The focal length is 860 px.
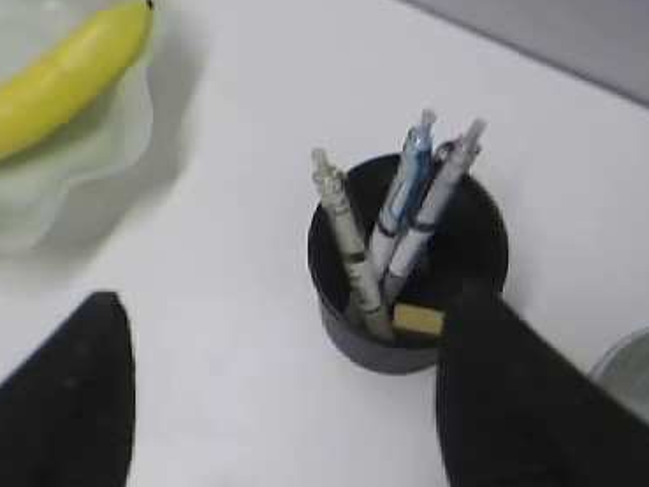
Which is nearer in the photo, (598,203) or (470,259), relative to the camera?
(470,259)

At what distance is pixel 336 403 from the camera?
0.444 meters

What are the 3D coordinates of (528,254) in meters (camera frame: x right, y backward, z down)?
(0.108, -0.464, 0.005)

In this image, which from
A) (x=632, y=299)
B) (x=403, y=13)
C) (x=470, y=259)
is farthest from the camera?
(x=403, y=13)

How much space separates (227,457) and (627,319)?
21.5 cm

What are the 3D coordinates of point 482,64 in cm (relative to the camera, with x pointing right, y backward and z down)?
(9.1, -49.4, -10.3)

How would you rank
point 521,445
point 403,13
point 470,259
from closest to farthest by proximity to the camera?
point 521,445 < point 470,259 < point 403,13

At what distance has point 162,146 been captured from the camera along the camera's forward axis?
479 millimetres

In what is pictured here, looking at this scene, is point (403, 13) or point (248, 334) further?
point (403, 13)

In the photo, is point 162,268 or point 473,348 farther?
point 162,268

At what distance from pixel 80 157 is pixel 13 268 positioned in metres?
0.070

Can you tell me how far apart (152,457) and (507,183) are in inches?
9.26

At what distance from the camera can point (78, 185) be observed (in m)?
0.473

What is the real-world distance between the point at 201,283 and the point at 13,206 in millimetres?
116

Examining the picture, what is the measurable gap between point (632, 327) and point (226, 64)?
0.263 m

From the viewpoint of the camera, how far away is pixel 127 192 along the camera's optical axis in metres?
0.471

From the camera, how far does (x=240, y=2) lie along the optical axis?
0.507 m

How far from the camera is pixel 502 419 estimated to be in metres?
0.096

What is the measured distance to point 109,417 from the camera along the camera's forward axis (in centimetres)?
10.7

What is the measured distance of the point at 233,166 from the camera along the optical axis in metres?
0.474

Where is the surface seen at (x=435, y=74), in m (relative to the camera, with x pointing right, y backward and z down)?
(0.064, -0.493, -0.097)

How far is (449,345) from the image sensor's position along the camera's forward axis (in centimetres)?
11.5

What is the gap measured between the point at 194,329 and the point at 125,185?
0.293 feet
